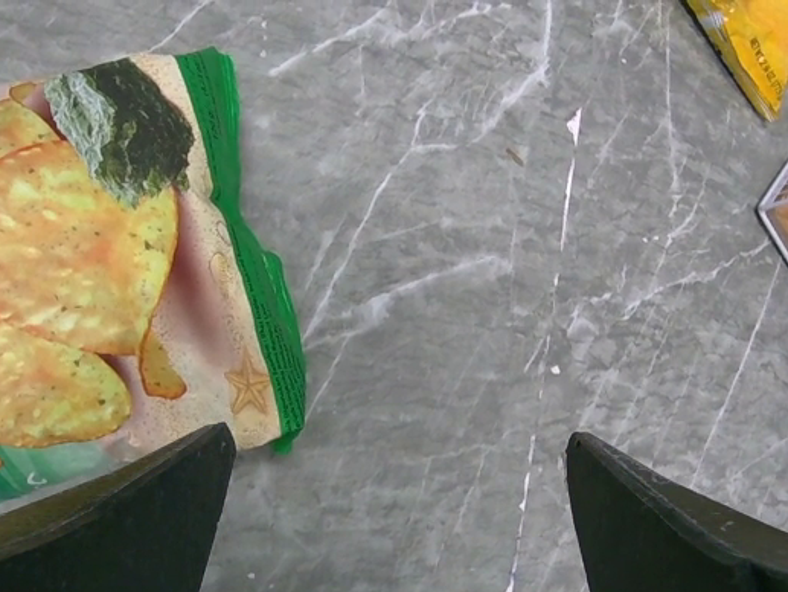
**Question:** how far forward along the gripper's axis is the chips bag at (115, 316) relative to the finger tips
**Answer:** 4.9 centimeters

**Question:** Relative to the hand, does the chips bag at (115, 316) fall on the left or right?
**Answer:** left

